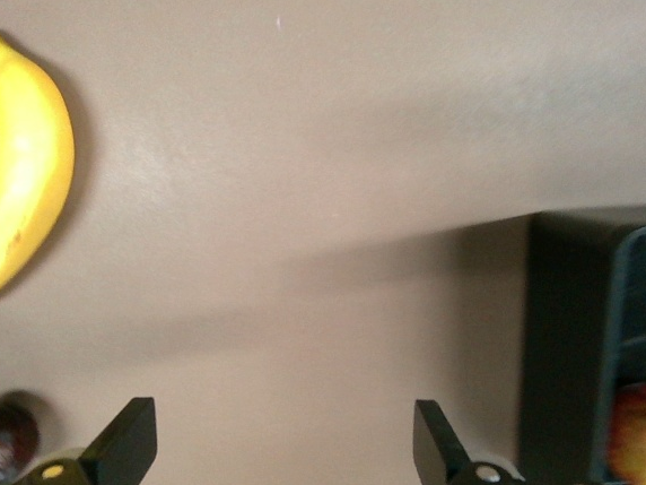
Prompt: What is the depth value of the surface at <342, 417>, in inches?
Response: 12.9 in

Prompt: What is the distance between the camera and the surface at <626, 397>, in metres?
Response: 0.300 m

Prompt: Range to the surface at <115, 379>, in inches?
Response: 12.5 in

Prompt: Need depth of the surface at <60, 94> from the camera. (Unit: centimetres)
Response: 26.5 cm

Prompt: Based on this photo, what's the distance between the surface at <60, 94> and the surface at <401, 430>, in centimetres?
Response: 32.9 cm

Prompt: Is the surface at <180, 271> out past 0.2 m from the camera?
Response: yes

